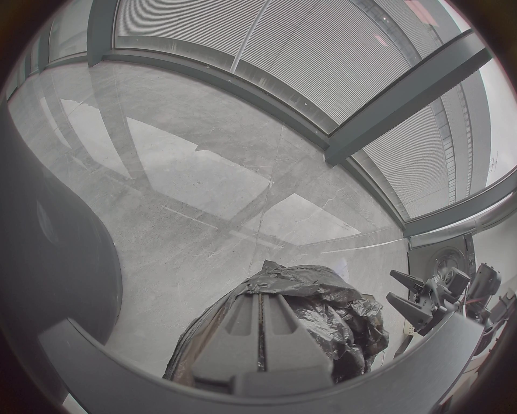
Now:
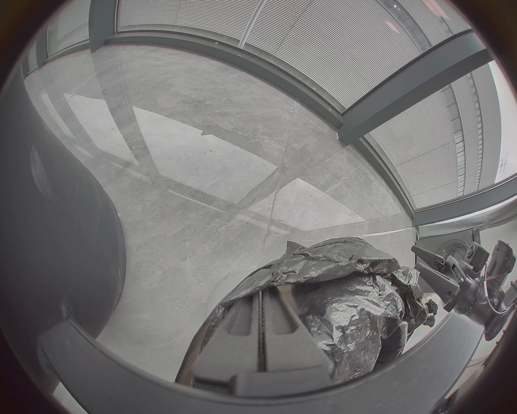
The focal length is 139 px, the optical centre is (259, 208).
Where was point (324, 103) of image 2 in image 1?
[311, 125]
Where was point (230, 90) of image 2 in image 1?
[219, 119]
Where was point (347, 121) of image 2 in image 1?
[334, 142]
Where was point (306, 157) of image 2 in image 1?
[291, 183]
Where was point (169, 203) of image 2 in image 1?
[160, 235]
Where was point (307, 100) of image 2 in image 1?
[294, 124]
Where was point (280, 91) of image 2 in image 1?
[268, 116]
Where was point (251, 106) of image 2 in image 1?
[239, 134]
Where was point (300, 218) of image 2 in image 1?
[284, 244]
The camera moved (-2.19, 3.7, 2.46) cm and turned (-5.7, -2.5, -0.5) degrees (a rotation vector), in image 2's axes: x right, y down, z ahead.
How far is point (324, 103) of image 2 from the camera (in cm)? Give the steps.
In image 1: (311, 125)
Lens distortion: too large to triangulate
Depth by eye ~ 53.7 cm
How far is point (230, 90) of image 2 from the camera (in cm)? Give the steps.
In image 1: (219, 119)
Lens distortion: too large to triangulate
Depth by eye ~ 37.2 cm
